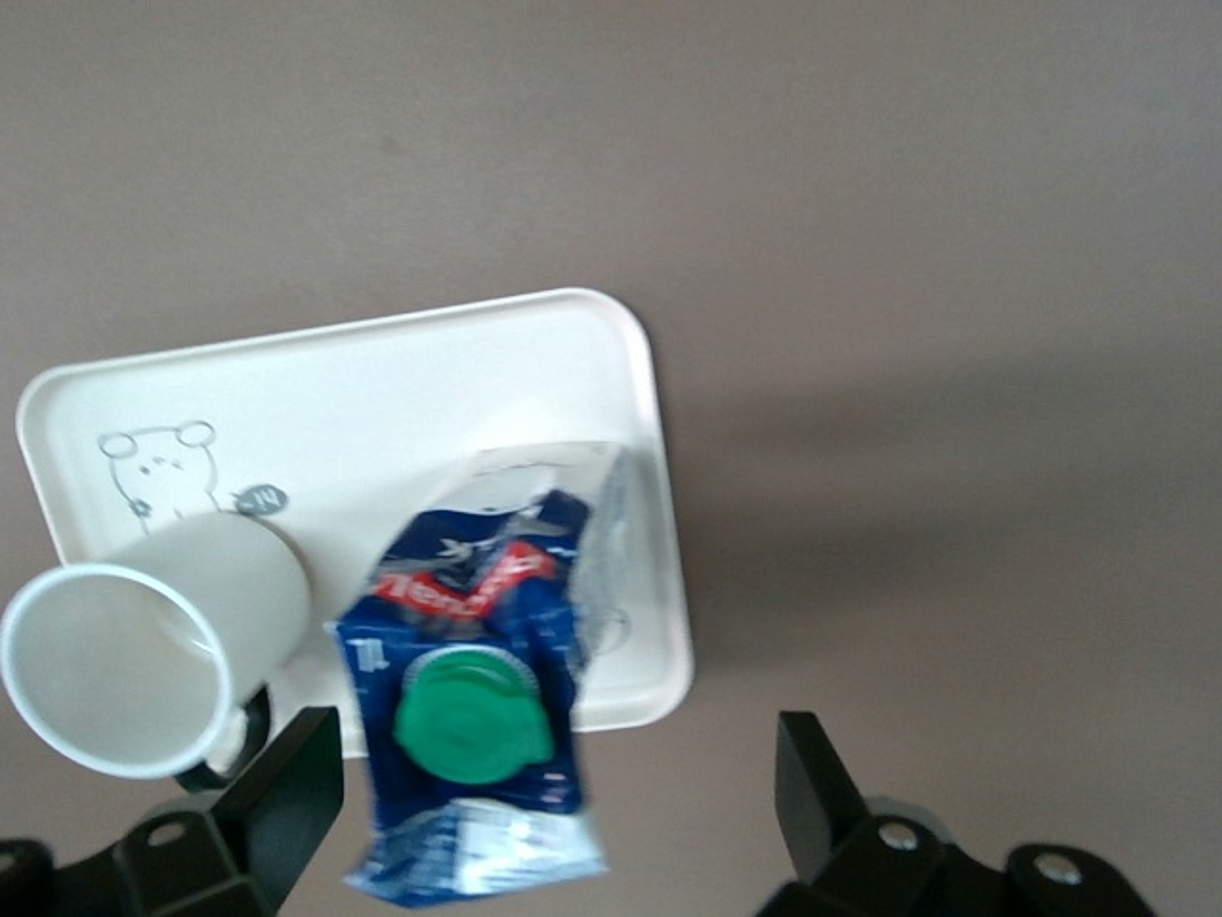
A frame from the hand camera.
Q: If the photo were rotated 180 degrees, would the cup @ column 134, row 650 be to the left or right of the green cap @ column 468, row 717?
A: right
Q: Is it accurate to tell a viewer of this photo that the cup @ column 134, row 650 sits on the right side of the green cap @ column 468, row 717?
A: no
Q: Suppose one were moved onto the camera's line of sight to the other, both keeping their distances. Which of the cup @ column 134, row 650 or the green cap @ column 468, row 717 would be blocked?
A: the cup
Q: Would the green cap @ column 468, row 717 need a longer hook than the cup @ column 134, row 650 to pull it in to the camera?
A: no
